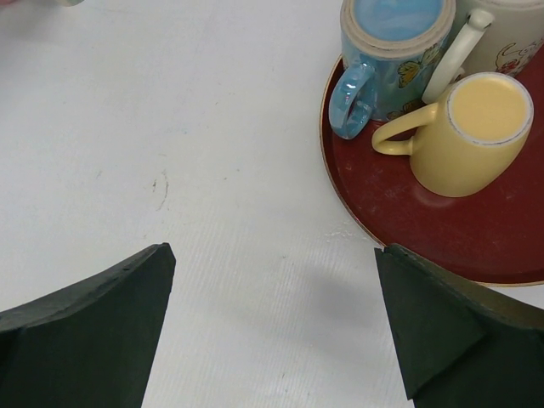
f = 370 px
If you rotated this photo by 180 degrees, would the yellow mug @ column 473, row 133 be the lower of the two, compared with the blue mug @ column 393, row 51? no
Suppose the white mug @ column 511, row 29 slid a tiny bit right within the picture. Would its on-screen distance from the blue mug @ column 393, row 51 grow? yes
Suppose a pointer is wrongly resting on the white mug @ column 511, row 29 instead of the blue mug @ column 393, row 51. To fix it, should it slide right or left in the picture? left
